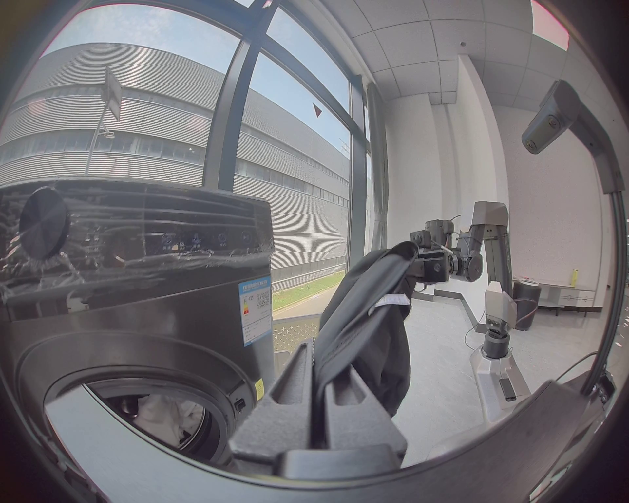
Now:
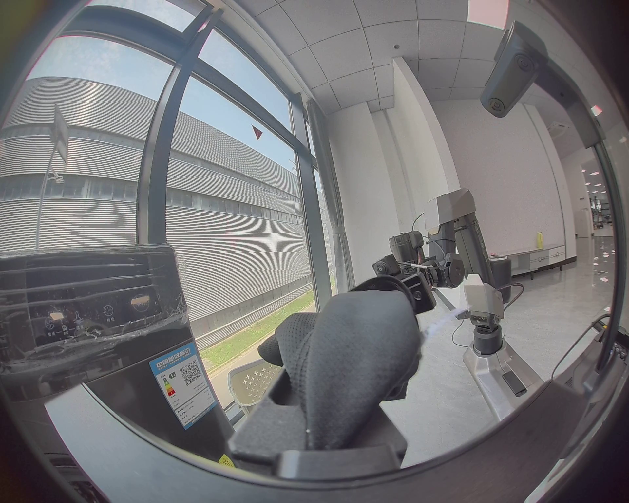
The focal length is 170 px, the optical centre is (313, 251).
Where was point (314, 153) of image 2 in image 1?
[369, 138]
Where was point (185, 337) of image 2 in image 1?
[266, 271]
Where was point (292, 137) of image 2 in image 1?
[349, 118]
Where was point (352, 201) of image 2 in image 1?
[398, 192]
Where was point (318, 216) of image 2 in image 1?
[363, 200]
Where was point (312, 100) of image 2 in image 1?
[372, 84]
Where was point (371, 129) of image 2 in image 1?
[429, 122]
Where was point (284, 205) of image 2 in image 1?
[331, 185]
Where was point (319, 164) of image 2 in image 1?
[372, 149]
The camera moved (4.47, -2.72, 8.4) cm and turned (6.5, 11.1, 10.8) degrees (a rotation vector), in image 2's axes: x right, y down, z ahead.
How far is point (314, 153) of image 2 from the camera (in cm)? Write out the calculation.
In image 1: (369, 138)
Lens distortion: too large to triangulate
Depth by eye ≈ 199.7 cm
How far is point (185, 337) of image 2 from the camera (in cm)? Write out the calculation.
In image 1: (266, 271)
Lens distortion: too large to triangulate
Depth by eye ≈ 17.5 cm
